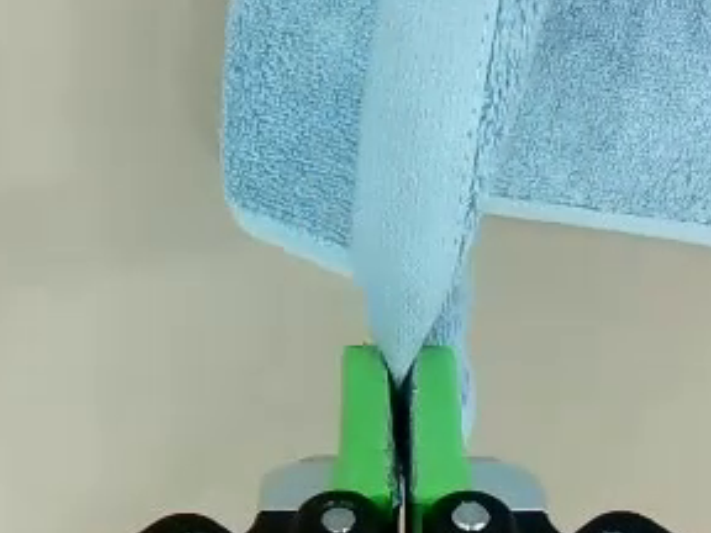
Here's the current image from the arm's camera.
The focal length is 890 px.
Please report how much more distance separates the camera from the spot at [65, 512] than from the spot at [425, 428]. 8 inches
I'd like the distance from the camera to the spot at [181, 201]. 11 inches
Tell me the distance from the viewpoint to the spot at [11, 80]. 10 inches
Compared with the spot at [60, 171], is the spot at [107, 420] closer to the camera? no
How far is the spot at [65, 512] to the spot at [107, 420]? 2 inches
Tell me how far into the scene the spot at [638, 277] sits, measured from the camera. 11 inches
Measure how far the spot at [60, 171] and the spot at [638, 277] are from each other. 7 inches
